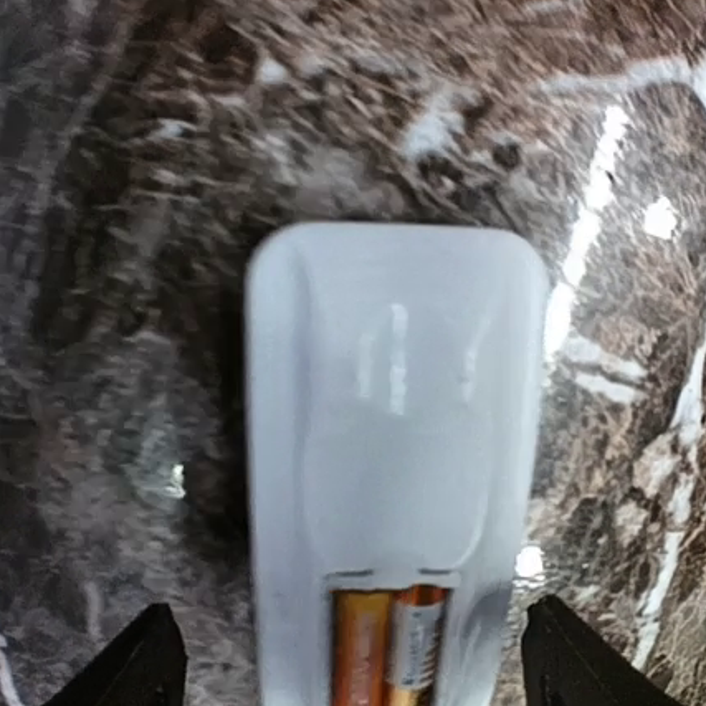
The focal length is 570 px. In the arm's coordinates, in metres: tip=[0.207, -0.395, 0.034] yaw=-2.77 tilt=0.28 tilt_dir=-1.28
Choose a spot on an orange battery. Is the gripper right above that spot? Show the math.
Orange battery: pixel (361, 610)
Going straight down, the gripper lands at: (355, 631)
Error right in the picture ≈ 0.001 m
Error up in the picture ≈ 0.005 m
Picture right, in the arm's axes = (cos(yaw), sin(yaw)) = (cos(-2.77), sin(-2.77)) = (-0.932, -0.363)
Picture up, in the arm's axes = (-sin(yaw), cos(yaw)) = (0.363, -0.932)
Move = error right × picture right + error up × picture up = 0.001 × (-0.932, -0.363) + 0.005 × (0.363, -0.932) = (0.001, -0.005) m
Goal = tip + move = (0.207, -0.395) + (0.001, -0.005) = (0.208, -0.400) m
Distance to move = √(0.001² + (-0.005)²) = 0.005 m
Lined up (within 0.02 m)? 0.005 < 0.02, so yes
